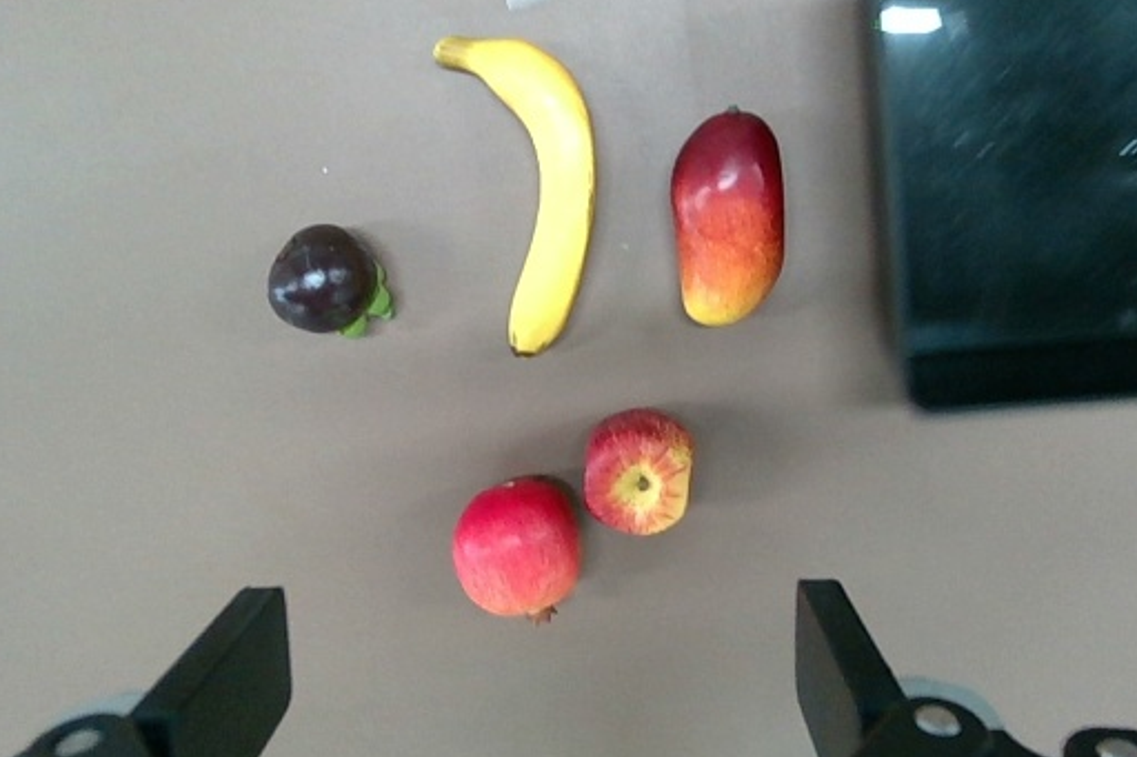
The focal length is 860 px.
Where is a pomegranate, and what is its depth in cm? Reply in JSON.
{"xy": [518, 533], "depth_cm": 48.9}
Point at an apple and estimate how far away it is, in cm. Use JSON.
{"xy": [636, 447], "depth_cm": 48.6}
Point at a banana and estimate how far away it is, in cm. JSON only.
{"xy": [518, 69], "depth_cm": 47.7}
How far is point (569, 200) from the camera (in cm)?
48.7
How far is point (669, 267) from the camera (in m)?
0.525
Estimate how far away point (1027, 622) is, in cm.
56.1
